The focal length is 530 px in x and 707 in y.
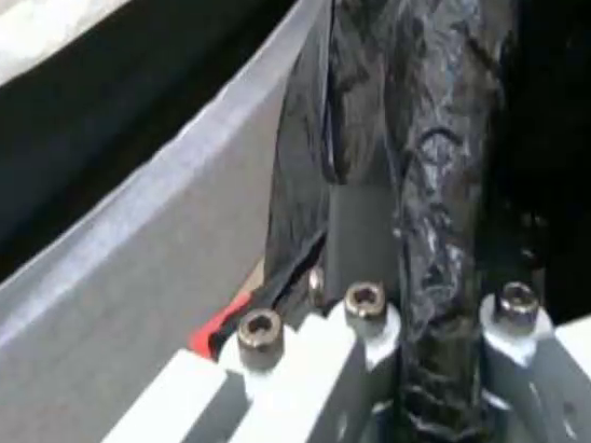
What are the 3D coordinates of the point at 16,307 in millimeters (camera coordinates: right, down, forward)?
(-229, 53, 470)

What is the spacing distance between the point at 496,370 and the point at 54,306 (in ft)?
1.49

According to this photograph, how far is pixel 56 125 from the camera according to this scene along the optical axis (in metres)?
0.47

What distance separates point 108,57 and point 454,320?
46.2 centimetres

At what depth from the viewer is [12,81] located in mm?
427

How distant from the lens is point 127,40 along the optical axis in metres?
0.50

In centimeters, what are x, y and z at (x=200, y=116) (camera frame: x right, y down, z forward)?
(-10.2, -8.6, 58.7)

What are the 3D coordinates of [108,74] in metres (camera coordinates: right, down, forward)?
(-0.168, -0.101, 0.496)

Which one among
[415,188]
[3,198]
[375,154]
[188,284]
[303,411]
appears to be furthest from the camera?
[188,284]

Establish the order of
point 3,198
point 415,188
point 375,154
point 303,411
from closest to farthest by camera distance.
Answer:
point 303,411, point 415,188, point 375,154, point 3,198

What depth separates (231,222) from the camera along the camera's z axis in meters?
0.62

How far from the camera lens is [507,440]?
9.6 centimetres

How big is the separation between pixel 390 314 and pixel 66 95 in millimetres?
434

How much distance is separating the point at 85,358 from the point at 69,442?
0.223ft

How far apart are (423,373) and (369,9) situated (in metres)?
0.08

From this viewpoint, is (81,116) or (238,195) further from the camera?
(238,195)

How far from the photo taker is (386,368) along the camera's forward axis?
9.6 cm

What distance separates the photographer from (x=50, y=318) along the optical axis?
47.8 centimetres

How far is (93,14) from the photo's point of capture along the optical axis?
45.1 centimetres

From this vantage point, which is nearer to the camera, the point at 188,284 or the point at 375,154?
the point at 375,154

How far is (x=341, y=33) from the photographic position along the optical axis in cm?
14.3
